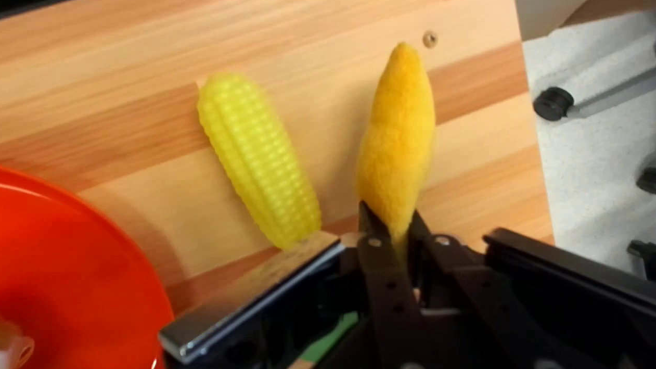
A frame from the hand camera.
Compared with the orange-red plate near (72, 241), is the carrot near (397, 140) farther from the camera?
Nope.

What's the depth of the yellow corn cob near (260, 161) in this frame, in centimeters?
16.4 cm.

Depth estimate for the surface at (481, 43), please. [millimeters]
207 mm.

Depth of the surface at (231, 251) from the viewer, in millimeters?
200 mm.

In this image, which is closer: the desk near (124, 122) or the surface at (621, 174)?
The desk near (124, 122).

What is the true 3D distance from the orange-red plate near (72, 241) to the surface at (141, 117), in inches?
2.6 in.

